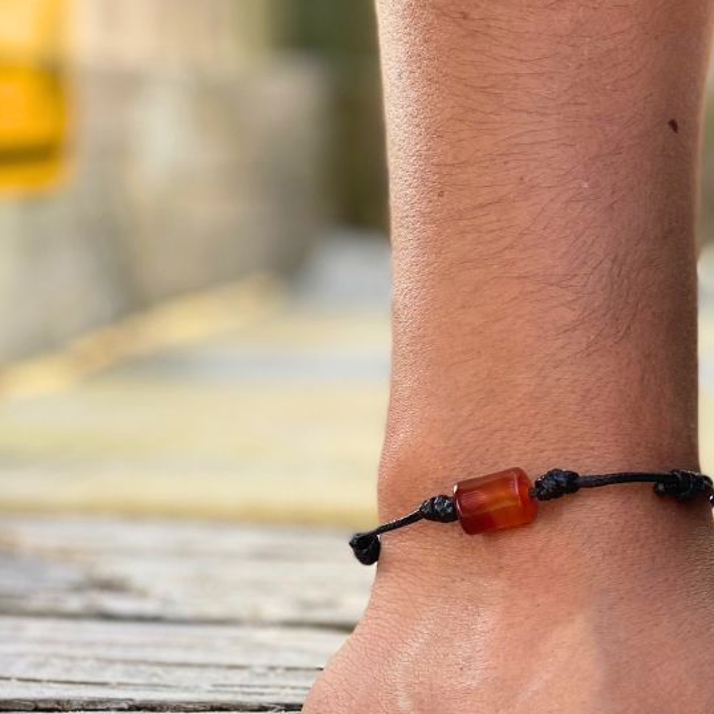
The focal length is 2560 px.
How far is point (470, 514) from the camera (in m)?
0.48
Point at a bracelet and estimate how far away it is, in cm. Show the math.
Location: (523, 500)
Endpoints: (352, 536), (712, 479)
Size in pixels = √((712 - 352)² + (536 - 479)²) = 364 px
True size ≈ 6.8 cm
Distance = focal length × true size / size in pixels = 2560 × 6.8 / 364 = 47.8 cm
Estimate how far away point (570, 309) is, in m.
0.48
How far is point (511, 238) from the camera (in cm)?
48.4
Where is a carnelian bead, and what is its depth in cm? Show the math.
Location: (495, 502)
Endpoints: (458, 507), (530, 495)
Size in pixels = √((530 - 458)² + (507 - 495)²) = 73 px
True size ≈ 1.4 cm
Distance = focal length × true size / size in pixels = 2560 × 1.4 / 73 = 49.1 cm
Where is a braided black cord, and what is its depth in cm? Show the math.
Location: (543, 490)
Endpoints: (352, 536), (712, 479)
Size in pixels = √((712 - 352)² + (536 - 479)²) = 364 px
True size ≈ 6.9 cm
Distance = focal length × true size / size in pixels = 2560 × 6.9 / 364 = 48.5 cm
